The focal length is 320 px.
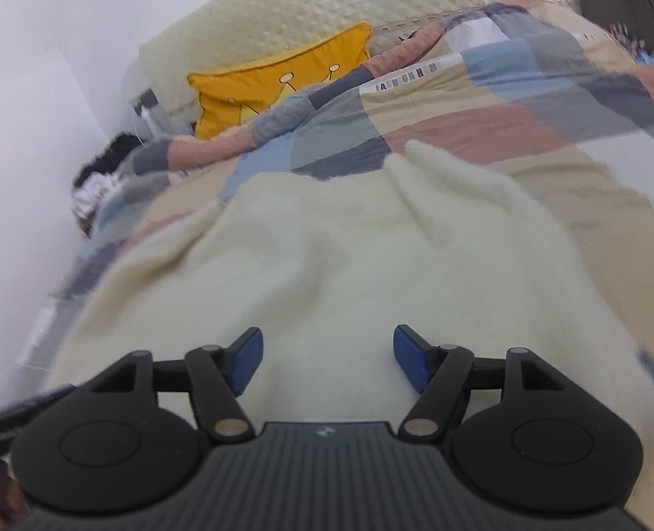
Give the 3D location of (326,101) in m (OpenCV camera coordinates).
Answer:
(-0.003, -0.391, 0.697)

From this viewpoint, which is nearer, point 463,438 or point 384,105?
point 463,438

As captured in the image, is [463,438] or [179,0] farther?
[179,0]

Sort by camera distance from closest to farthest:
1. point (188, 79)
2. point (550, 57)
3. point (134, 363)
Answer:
point (134, 363) → point (550, 57) → point (188, 79)

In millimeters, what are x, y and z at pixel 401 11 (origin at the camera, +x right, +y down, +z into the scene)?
(258, -878, 830)

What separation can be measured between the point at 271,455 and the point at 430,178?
0.880ft

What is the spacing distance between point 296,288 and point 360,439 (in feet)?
0.567

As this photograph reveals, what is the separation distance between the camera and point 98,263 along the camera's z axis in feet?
1.994

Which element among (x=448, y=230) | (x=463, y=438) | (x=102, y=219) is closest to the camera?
(x=463, y=438)

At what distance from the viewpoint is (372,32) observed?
848 millimetres

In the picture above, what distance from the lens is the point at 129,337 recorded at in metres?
0.277

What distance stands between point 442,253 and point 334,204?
0.120 meters

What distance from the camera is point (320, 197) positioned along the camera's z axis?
0.302 metres

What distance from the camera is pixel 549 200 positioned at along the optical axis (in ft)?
0.824

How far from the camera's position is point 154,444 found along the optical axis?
47 millimetres

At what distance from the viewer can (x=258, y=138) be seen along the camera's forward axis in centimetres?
73.7

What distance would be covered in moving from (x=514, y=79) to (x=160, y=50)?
4.246 ft

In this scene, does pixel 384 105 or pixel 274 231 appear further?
pixel 384 105

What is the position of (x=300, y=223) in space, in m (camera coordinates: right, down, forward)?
(-0.021, -0.034, 0.261)

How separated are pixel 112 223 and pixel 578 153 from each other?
3.446 feet

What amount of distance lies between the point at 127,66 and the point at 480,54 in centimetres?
147.9

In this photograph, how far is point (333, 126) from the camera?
626 millimetres

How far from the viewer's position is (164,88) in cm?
108.5
